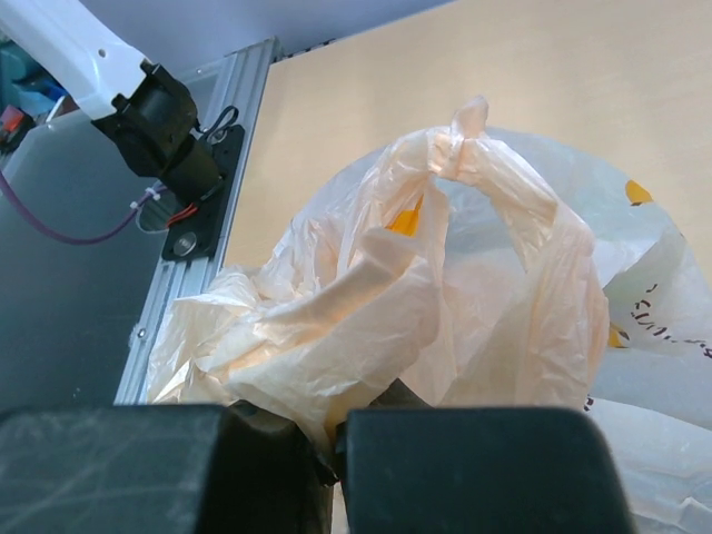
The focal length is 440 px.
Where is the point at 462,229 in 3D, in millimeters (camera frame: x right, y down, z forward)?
(53, -21, 226)

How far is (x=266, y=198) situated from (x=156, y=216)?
0.16 meters

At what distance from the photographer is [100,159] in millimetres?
685

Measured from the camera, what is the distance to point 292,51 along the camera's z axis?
26.75 inches

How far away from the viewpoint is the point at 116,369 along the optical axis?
44.4 cm

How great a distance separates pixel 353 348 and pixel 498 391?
2.11 inches

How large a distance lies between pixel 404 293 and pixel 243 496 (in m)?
0.05

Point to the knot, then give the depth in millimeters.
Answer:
(460, 144), 127 millimeters

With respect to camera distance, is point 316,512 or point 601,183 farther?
point 601,183

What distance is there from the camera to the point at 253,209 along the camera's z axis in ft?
1.61

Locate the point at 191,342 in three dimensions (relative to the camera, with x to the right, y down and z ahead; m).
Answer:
(-0.059, 0.026, 0.157)

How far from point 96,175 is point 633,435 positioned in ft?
2.42

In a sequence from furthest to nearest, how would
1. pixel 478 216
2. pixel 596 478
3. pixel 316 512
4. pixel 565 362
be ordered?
pixel 478 216 > pixel 565 362 > pixel 316 512 > pixel 596 478

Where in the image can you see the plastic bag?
(523,334)

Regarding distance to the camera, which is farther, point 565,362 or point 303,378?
point 565,362

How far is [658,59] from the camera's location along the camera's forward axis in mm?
390

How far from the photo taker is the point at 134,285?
500mm

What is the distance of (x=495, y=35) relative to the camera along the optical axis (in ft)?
1.60

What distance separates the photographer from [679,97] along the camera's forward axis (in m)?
0.36
